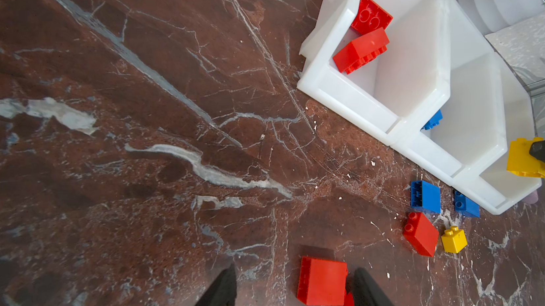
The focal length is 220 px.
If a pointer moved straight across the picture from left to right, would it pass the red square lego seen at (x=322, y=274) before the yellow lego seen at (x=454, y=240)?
yes

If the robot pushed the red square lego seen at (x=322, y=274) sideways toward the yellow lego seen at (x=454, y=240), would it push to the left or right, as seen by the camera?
right

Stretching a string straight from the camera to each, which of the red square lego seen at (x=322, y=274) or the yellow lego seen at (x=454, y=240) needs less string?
the red square lego

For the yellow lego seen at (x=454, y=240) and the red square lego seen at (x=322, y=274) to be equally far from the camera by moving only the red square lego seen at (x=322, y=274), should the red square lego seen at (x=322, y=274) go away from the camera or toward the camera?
away from the camera

